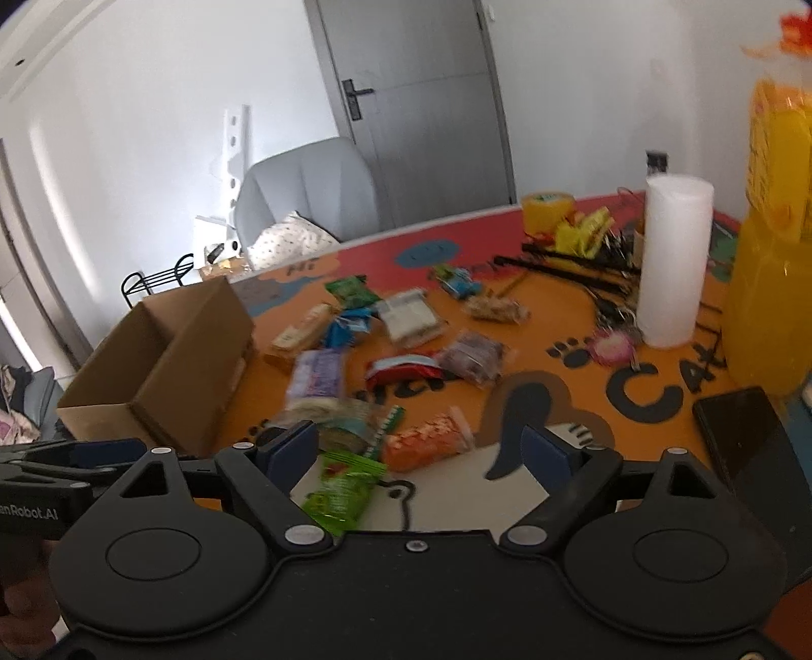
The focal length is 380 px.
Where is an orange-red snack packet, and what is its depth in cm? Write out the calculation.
Position in the image: (444, 436)
Edge pixels: (417, 425), (433, 462)
Apparent size = sqrt((433 - 417)**2 + (462 - 425)**2) = 40 px
Real size ~ 2.8 cm
Distance = focal length * real size / apparent size = 380 * 2.8 / 40 = 26.6 cm
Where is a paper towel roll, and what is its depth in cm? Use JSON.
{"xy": [678, 202], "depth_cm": 21.4}
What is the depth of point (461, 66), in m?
1.595
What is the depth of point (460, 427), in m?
0.269
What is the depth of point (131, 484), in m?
0.063
